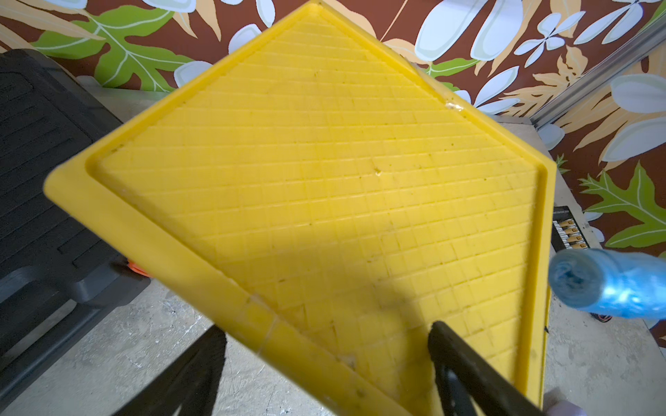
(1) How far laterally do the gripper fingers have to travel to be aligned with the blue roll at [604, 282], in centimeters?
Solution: Estimate: 16.7 cm to the right.
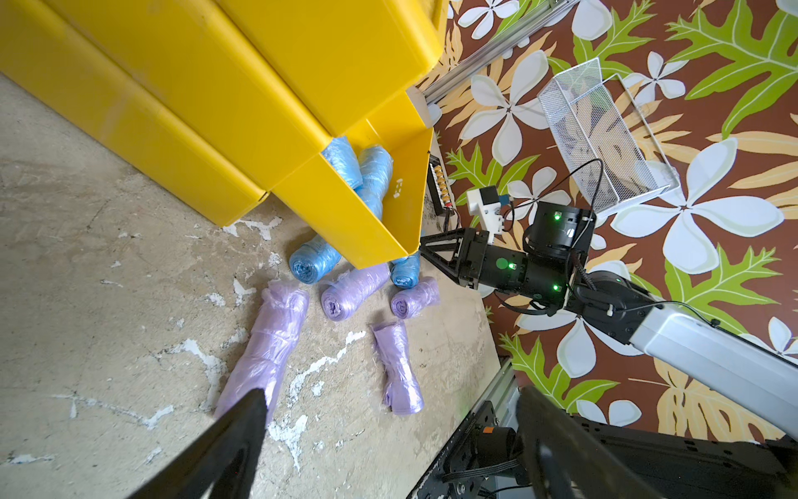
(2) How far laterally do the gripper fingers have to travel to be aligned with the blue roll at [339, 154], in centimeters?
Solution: Estimate: 4.6 cm to the left.
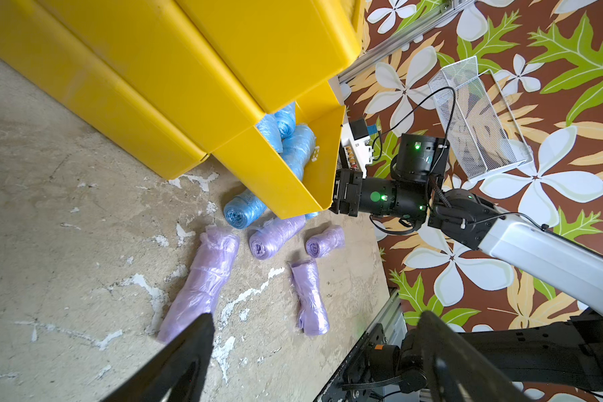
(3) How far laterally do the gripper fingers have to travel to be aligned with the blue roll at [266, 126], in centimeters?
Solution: Estimate: 5.1 cm to the left.
